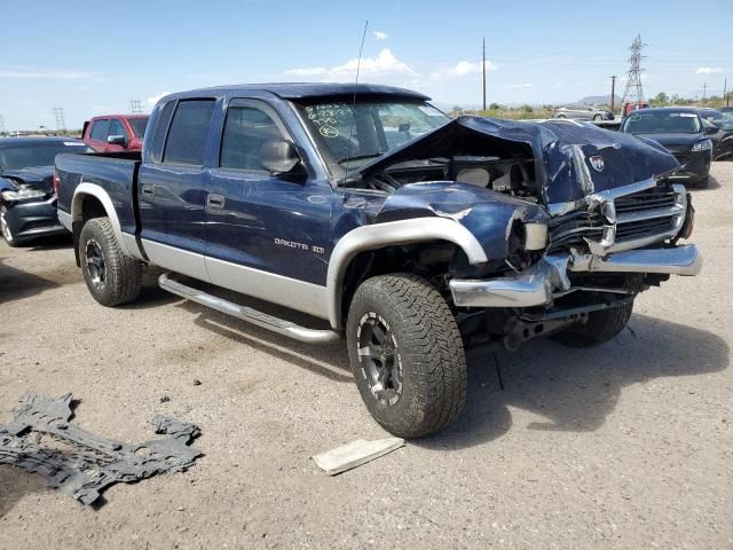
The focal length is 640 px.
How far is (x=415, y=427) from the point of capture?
338 centimetres

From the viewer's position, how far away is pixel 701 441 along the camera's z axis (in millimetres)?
3395

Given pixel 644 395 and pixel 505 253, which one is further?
pixel 644 395

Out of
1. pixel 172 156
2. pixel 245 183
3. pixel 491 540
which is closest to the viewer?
pixel 491 540

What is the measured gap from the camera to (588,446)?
341 cm

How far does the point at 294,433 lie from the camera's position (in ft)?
12.1

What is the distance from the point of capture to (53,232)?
30.6 feet

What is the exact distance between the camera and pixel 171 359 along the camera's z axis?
4.93 meters

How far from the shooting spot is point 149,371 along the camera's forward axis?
4688 millimetres

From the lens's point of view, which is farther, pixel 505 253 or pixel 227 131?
pixel 227 131

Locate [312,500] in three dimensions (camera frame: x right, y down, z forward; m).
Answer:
(-0.26, 1.07, 3.03)

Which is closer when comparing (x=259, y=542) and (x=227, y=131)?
(x=259, y=542)

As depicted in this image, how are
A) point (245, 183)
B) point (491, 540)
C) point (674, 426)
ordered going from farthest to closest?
point (245, 183), point (674, 426), point (491, 540)

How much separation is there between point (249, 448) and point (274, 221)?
143cm

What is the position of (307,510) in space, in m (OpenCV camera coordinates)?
(-0.27, 1.09, 2.95)

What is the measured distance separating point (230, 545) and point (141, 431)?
4.27ft

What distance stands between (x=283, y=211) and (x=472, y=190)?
1331 millimetres

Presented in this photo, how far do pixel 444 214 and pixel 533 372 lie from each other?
1.73 metres

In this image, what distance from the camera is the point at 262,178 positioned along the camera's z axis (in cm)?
426

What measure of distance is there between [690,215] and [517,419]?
1718 mm

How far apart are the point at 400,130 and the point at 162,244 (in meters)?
2.18

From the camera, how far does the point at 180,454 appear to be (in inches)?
136

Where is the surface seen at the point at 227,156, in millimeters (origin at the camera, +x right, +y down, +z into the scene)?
(-1011, -861, 4633)
